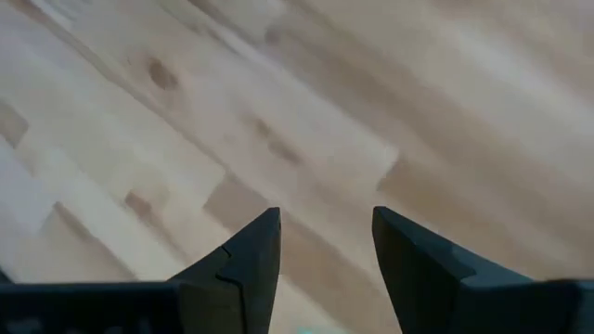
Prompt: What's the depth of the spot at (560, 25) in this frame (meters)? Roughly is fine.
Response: The camera is 0.20 meters from the spot at (560, 25).

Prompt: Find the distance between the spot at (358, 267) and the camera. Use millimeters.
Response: 227 millimeters, roughly.

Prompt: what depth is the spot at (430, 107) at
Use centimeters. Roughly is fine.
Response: About 22 centimeters from the camera.

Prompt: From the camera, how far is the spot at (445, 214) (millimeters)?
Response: 216 millimeters.

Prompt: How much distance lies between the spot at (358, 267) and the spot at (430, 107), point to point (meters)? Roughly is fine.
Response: That's roughly 0.13 meters.

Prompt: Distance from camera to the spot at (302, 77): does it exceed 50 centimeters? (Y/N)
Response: N

